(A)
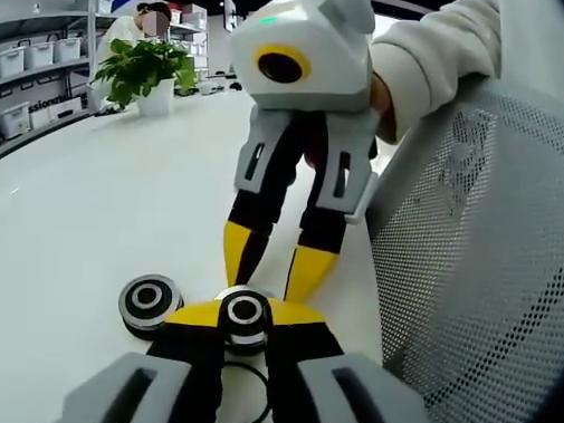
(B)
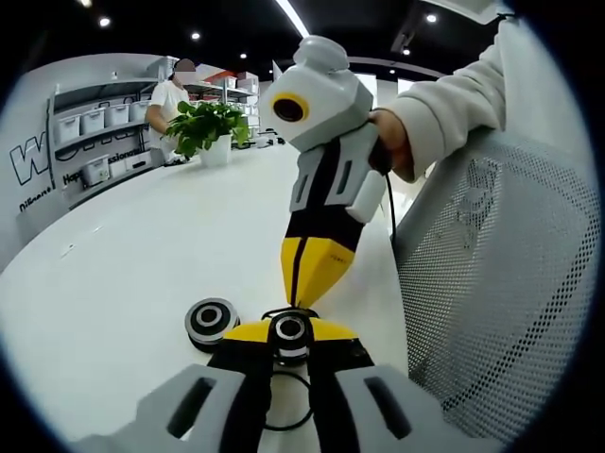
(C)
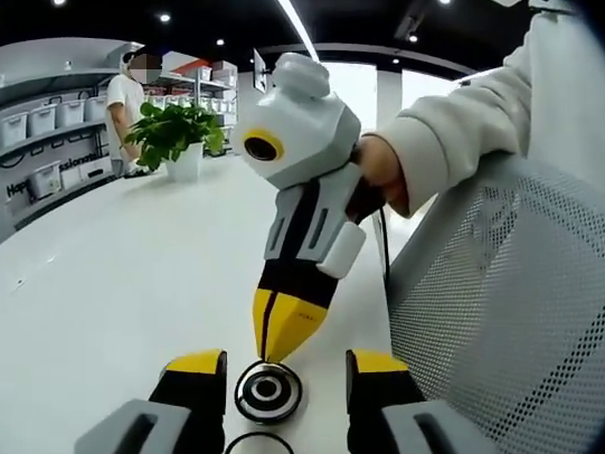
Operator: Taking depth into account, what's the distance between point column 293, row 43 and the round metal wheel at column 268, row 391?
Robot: roughly 540.8 centimetres
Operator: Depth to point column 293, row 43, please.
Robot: roughly 384.4 centimetres
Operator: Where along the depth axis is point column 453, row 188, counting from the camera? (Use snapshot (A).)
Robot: roughly 16.5 centimetres
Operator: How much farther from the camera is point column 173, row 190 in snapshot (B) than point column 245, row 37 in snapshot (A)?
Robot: 39.6 centimetres
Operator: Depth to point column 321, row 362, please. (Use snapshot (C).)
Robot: roughly 16.4 centimetres
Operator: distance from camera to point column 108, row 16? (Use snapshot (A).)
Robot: roughly 133.8 centimetres
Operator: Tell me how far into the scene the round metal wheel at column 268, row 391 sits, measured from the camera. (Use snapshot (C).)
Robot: roughly 12.3 centimetres
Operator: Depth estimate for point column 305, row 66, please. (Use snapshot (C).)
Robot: roughly 12.3 centimetres
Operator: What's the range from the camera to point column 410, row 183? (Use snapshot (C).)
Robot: roughly 18.1 centimetres
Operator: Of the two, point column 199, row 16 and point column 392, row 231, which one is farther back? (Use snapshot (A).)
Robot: point column 199, row 16
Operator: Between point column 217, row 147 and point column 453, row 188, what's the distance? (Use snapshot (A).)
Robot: roughly 36.6 centimetres
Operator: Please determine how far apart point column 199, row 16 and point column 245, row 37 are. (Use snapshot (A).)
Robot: roughly 458.5 centimetres
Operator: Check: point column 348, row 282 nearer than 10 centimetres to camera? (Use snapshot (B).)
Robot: no
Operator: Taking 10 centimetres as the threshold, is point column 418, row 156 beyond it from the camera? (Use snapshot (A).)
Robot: yes
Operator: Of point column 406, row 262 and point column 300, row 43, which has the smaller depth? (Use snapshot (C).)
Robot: point column 406, row 262
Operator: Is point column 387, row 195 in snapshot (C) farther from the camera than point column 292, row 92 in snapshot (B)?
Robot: yes
